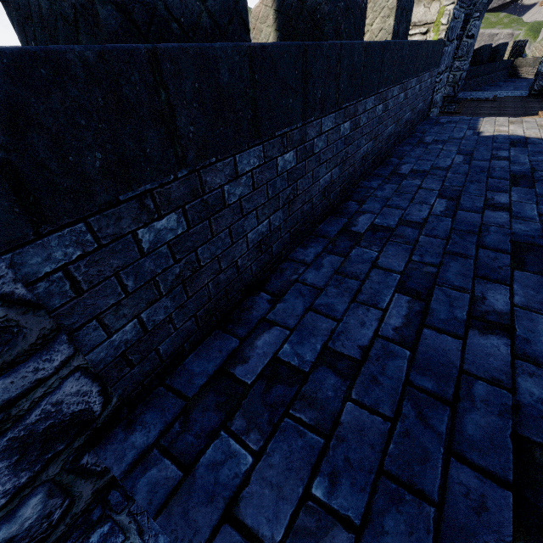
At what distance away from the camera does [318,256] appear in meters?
2.76

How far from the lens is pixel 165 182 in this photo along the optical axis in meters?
1.42

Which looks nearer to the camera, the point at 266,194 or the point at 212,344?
the point at 212,344

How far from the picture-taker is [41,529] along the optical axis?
1368 mm

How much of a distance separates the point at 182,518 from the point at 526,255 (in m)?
3.35

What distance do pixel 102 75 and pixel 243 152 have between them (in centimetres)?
93

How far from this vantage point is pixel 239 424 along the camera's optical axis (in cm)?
154

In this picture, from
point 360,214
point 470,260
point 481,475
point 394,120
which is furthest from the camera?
point 394,120

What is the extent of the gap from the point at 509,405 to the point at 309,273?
1.59 metres

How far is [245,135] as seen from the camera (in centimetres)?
181

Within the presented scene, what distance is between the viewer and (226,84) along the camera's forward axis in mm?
1560

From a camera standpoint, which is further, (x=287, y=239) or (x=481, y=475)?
(x=287, y=239)

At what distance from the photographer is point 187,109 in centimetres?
140

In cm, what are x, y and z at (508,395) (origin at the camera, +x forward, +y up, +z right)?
(154, -71, 135)

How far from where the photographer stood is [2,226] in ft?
3.08

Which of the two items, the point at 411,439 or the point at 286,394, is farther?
the point at 286,394

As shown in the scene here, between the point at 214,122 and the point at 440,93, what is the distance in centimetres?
1003

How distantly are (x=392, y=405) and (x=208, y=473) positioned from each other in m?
1.05

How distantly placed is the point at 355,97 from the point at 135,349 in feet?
11.2

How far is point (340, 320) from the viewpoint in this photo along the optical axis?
2107 mm

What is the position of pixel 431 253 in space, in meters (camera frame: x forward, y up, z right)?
(2.66, 0.18, 1.57)

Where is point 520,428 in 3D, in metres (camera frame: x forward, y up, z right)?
(1.42, -0.82, 1.31)

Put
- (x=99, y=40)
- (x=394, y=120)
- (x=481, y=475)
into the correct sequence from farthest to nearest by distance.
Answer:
1. (x=394, y=120)
2. (x=99, y=40)
3. (x=481, y=475)
